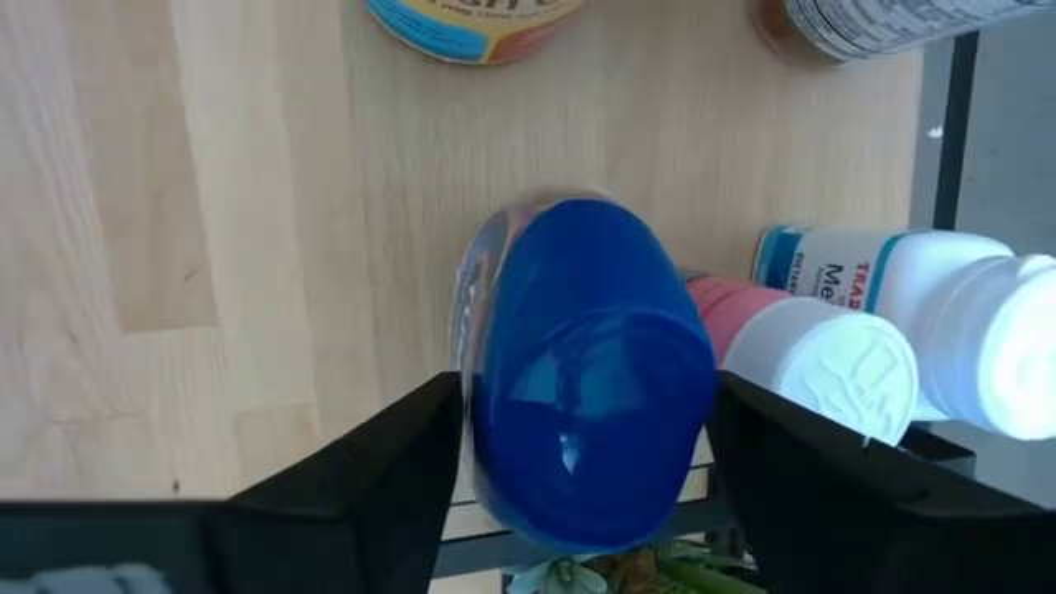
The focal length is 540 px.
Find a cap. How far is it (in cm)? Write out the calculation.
Position in the image: (819, 352)
Edges: (751, 319), (916, 397)
Apparent span = √((916 - 751)² + (397 - 319)²) = 183 px
Actual span ≈ 4.0 cm
Distance from the camera = focal length × actual span / apparent span = 540 × 4.0 / 183 = 11.8 cm
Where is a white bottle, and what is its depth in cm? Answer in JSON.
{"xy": [966, 294], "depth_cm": 11.4}
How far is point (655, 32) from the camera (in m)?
0.167
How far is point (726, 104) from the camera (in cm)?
17.6
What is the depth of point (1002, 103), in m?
1.386
